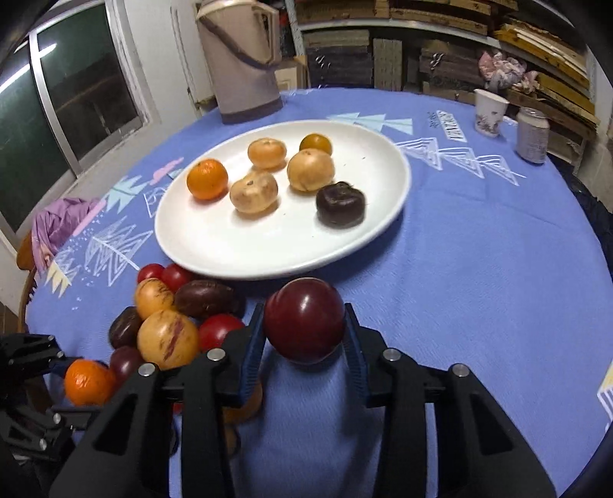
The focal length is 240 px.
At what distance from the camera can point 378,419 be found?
0.335 feet

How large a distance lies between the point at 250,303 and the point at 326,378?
0.251ft

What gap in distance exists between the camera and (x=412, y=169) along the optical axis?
246mm

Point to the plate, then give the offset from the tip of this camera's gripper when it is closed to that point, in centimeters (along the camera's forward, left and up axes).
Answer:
(383,215), offset (3.4, -5.8, 6.4)

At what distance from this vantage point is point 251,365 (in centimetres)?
8.0

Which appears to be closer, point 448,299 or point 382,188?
point 448,299

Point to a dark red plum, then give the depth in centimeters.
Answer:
(304, 319), 9.5 centimeters

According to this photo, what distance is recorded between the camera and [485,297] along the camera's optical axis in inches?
5.27

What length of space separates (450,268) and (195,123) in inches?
27.08

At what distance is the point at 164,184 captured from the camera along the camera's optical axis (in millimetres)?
329

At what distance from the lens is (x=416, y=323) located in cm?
13.6

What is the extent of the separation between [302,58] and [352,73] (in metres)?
0.313

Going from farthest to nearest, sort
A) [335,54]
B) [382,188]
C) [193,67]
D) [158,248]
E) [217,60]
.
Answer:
[193,67] → [335,54] → [217,60] → [158,248] → [382,188]

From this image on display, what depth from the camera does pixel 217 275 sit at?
0.141m

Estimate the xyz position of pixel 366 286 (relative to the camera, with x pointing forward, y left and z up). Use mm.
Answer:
(161, -45, -24)

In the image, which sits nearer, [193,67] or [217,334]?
[217,334]

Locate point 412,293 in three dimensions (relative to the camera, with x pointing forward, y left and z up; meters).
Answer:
(0.151, -0.077, -0.029)

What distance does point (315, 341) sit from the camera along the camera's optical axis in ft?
0.312

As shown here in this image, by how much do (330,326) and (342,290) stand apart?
0.067 m
